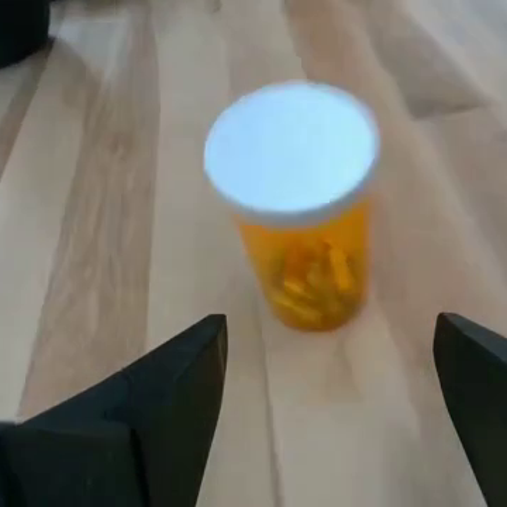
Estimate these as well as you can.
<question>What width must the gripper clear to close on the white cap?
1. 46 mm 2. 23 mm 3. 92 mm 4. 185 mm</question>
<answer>1</answer>
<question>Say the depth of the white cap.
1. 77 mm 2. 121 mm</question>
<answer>2</answer>
